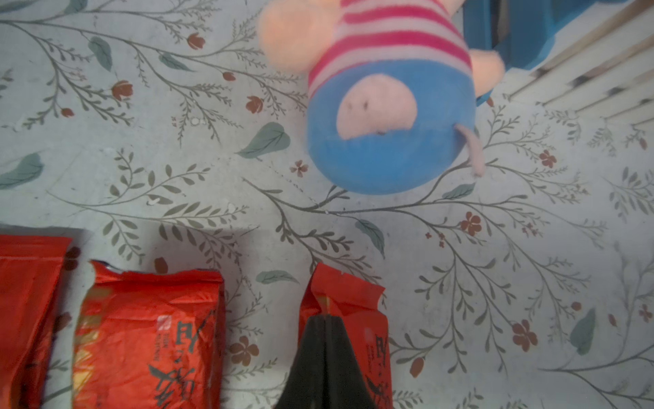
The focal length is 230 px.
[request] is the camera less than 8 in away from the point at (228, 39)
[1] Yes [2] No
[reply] [1]
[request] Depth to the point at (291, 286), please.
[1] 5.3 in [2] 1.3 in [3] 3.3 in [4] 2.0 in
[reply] [1]
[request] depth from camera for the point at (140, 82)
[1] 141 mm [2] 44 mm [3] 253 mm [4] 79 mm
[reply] [1]
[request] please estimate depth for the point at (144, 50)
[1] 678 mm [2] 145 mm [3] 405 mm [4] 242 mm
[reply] [2]
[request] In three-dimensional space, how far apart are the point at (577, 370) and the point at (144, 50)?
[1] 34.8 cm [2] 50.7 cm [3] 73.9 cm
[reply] [1]
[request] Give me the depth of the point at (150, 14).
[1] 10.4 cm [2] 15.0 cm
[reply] [2]
